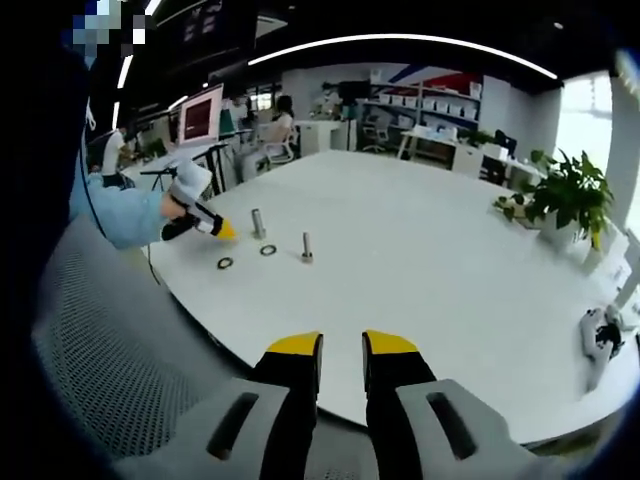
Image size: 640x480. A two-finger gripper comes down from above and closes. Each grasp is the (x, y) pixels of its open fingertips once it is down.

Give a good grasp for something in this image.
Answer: [[295, 246], [319, 249]]

